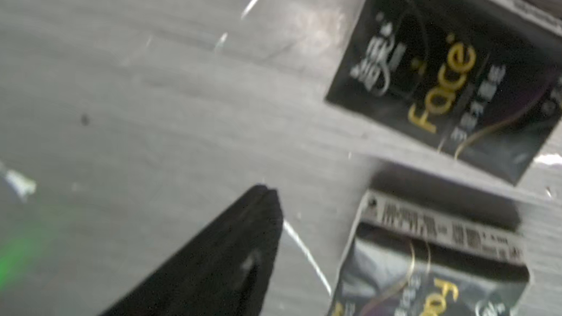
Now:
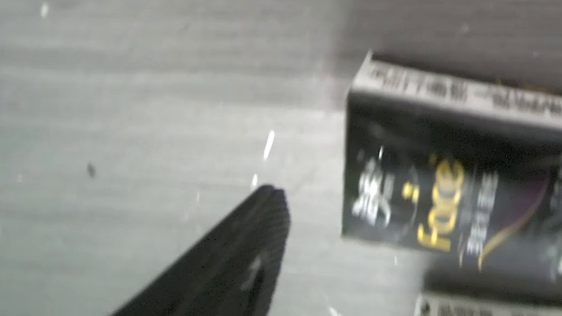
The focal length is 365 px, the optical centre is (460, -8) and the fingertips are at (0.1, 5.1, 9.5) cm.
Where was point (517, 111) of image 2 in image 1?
[534, 17]
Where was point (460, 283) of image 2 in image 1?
[406, 190]
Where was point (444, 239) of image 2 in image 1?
[432, 122]
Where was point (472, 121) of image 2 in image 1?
[498, 11]
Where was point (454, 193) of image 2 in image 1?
[459, 77]
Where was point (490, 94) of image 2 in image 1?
out of view
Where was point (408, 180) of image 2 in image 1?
[419, 54]
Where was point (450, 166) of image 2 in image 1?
[463, 49]
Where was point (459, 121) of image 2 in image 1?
[486, 8]
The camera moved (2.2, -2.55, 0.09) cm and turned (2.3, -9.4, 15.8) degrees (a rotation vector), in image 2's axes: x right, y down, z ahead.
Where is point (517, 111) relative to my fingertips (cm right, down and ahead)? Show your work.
Same point in image 1: (534, 17)
Lens distortion: small
Without the rotation = (534, 17) rotated by (-2.3, 9.4, -15.8) degrees = (605, 2)
Shift in y = 2 - 111 = -109 px
Pixels from centre = 2 - (-8) = 10 px
Depth = (focal length * move down - pixels from centre * move ahead) / shift = (365 * (-2.55) - 10 * 0.09) / (-109) = (-930.75 - 0.9) / (-109) = -931.65 / (-109) = 8.5 cm
Right of the camera ~ 1.3 cm
Down from the camera ~ 2.6 cm
Offset = (right, down, depth) - fingertips = (1.3, 2.6, 8.5) - (0.1, 5.1, 9.5) = (1.2, -2.5, -1.0) cm
Is that point where the fingertips would close? no
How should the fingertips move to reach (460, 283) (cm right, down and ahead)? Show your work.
Same point in image 1: (406, 190)
Lens distortion: small
Without the rotation = (406, 190) rotated by (-2.3, 9.4, -15.8) degrees = (524, 209)
Shift in y = 209 - 283 = -74 px
Pixels from centre = 209 - (-8) = 217 px
Depth = (focal length * move down - pixels from centre * move ahead) / shift = (365 * (-2.55) - 217 * 0.09) / (-74) = (-930.75 - 19.53) / (-74) = -950.28 / (-74) = 12.8 cm
Right of the camera ~ 0.0 cm
Down from the camera ~ 9.5 cm
Offset = (right, down, depth) - fingertips = (0.0, 9.5, 12.8) - (0.1, 5.1, 9.5) = (-0.1, 4.4, 3.3) cm
Is that point where the fingertips would close? no
